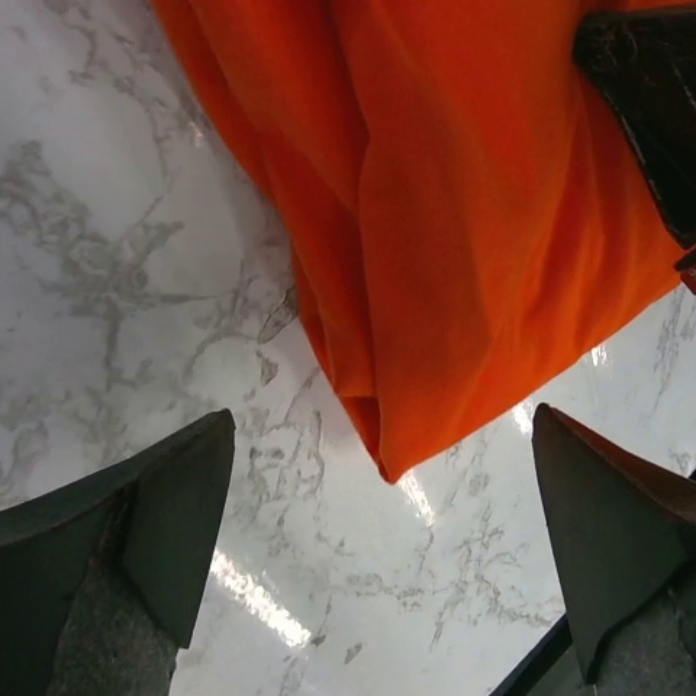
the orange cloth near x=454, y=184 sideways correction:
17 mm right
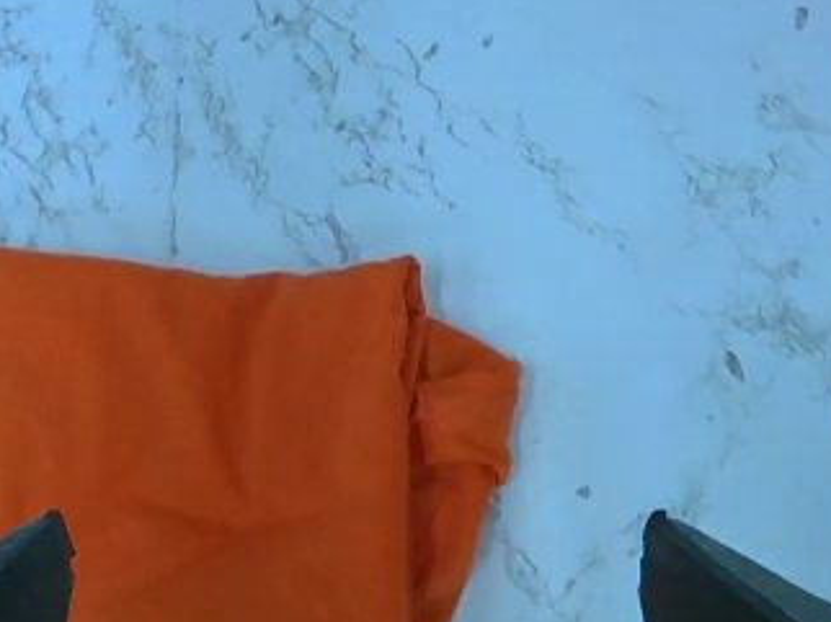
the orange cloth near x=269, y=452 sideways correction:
34 mm left
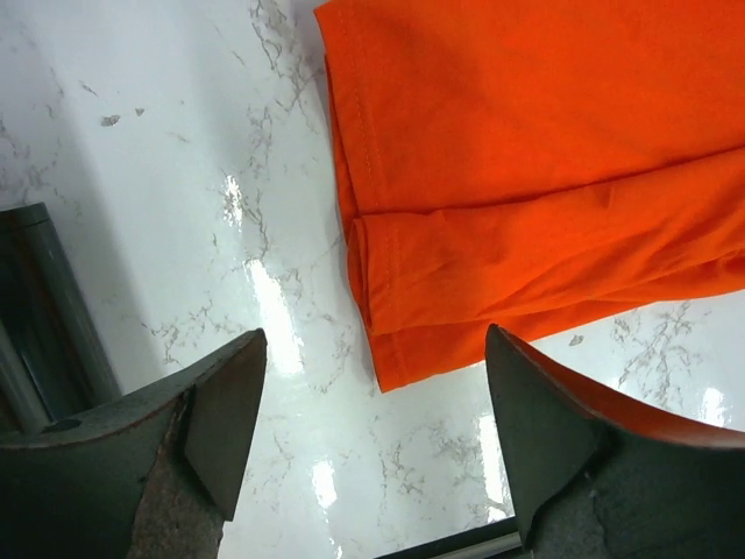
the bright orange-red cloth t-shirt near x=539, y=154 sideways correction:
94 mm right
